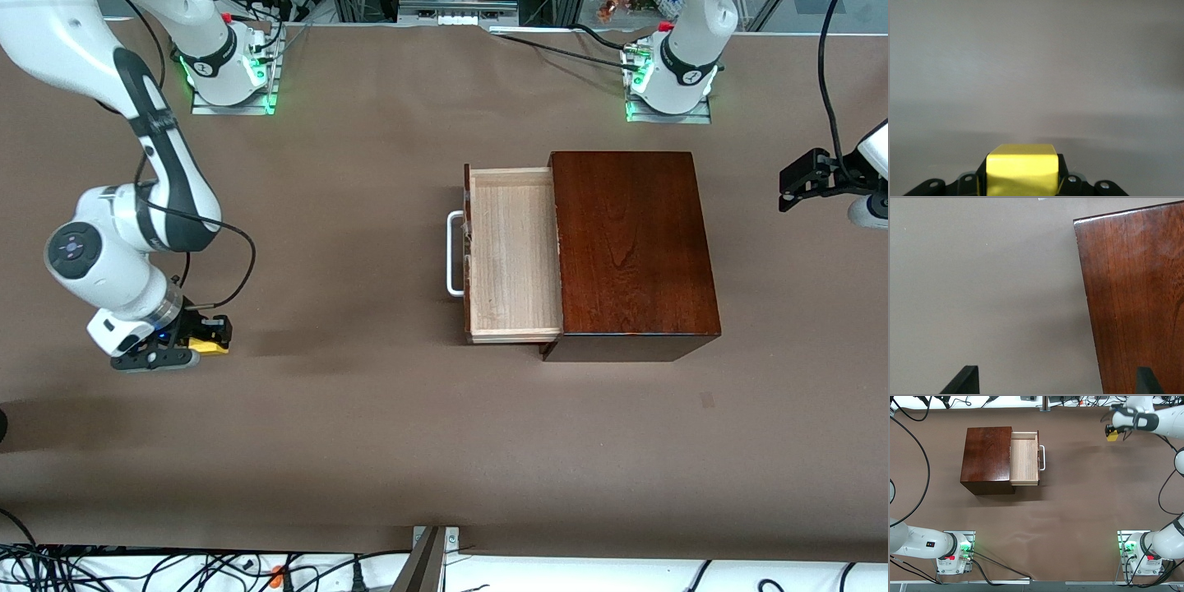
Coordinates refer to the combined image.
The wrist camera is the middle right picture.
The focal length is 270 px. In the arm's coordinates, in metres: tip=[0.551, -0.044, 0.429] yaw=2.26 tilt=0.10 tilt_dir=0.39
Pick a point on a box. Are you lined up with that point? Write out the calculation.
Box: pixel (1177, 304)
Going straight down, the gripper lands at: (1076, 264)
Offset right in the image ≈ 0.154 m
Offset up in the image ≈ -0.031 m
Image right, in the arm's axes = (cos(yaw), sin(yaw)) = (cos(2.26), sin(2.26)) = (-0.636, 0.772)
Image up, in the arm's axes = (-sin(yaw), cos(yaw)) = (-0.772, -0.636)
Move = offset right * image right + offset up * image up = 0.154 * (-0.636, 0.772) + (-0.031) * (-0.772, -0.636) = (-0.074, 0.139) m
New position = tip + move = (0.551, -0.044) + (-0.074, 0.139) = (0.477, 0.095) m
Length of the move = sqrt((-0.074)^2 + 0.139^2) = 0.157 m
Lined up (within 0.02 m)? 0.157 >= 0.02, so no
